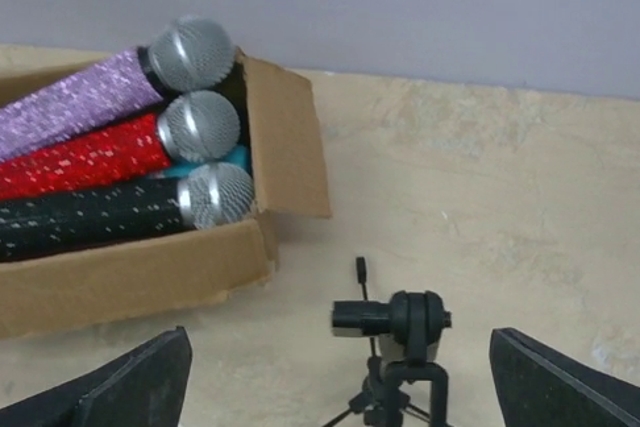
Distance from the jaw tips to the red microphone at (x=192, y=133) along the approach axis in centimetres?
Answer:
Around 22.5 cm forward.
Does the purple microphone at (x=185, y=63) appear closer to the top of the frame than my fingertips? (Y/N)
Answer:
Y.
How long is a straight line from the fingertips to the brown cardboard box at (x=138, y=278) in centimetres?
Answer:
It measures 27.0 cm.
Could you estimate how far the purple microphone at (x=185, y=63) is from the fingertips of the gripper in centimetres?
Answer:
Looks like 28.2 cm.
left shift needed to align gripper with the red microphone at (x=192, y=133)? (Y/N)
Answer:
Y
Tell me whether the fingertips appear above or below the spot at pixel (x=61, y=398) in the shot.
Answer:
In the shot, the fingertips are above the spot at pixel (x=61, y=398).
